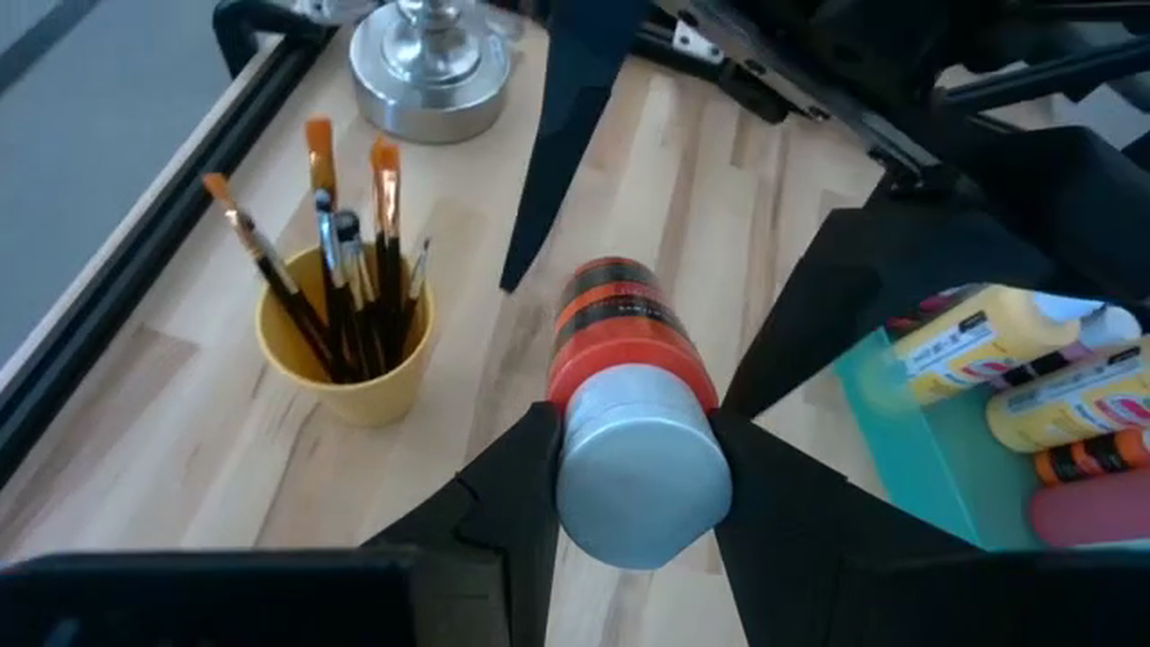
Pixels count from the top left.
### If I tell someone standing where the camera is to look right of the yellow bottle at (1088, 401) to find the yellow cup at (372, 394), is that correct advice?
no

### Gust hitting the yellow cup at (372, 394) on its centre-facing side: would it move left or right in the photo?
left

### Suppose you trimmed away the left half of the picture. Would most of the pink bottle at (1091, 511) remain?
yes

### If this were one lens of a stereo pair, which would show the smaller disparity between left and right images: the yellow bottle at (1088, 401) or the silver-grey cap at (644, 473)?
the yellow bottle

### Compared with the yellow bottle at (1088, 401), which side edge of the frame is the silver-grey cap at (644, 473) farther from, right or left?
right

